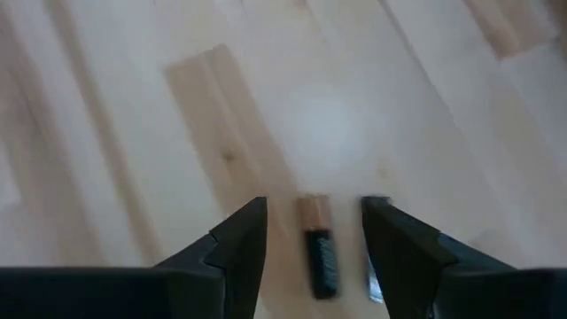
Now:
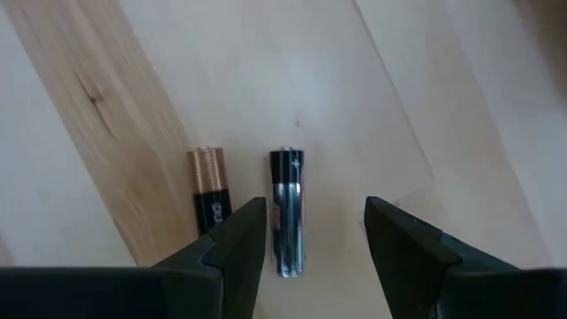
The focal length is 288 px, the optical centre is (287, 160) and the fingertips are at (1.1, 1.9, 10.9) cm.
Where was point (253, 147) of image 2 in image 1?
[349, 193]
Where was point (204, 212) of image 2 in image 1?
[311, 245]
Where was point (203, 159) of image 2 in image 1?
[310, 203]
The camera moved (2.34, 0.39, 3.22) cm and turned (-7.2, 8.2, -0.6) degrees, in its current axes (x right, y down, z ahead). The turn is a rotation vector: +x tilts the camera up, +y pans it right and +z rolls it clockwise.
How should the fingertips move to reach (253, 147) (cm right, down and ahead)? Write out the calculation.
Match in image 1: (349, 193)
Lens distortion: small
Without the rotation = (349, 193) rotated by (7.2, -8.2, 0.6) degrees = (306, 157)
Disparity in x = 306 - 253 = 53 px
Pixels from centre = 306 - 287 = 19 px
Depth = (focal length · move right - pixels from centre · move ahead) / disparity = (288 · 2.34 - 19 · 3.22) / 53 = (673.92 - 61.18) / 53 = 612.74 / 53 = 11.6 cm
Right of the camera = (x - centre x) · depth / focal length = (253 - 287) · 11.6 / 288 = -1.4 cm
Down from the camera = (y - centre y) · depth / focal length = (147 - 160) · 11.6 / 288 = -0.5 cm
From the fingertips = (right, down, depth) - fingertips = (-1.4, -0.5, 11.6) - (1.1, 1.9, 10.9) = (-2.5, -2.4, 0.7) cm
Between the fingers? no
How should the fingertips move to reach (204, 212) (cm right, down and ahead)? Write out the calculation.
Match in image 1: (311, 245)
Lens distortion: small
Without the rotation = (311, 245) rotated by (7.2, -8.2, 0.6) degrees = (269, 207)
Disparity in x = 269 - 204 = 65 px
Pixels from centre = 269 - 287 = -18 px
Depth = (focal length · move right - pixels from centre · move ahead) / disparity = (288 · 2.34 - (-18) · 3.22) / 65 = (673.92 - (-57.96)) / 65 = 731.88 / 65 = 11.3 cm
Right of the camera = (x - centre x) · depth / focal length = (204 - 287) · 11.3 / 288 = -3.3 cm
Down from the camera = (y - centre y) · depth / focal length = (212 - 160) · 11.3 / 288 = 2.0 cm
From the fingertips = (right, down, depth) - fingertips = (-3.3, 2.0, 11.3) - (1.1, 1.9, 10.9) = (-4.4, 0.1, 0.4) cm
Between the fingers? maybe
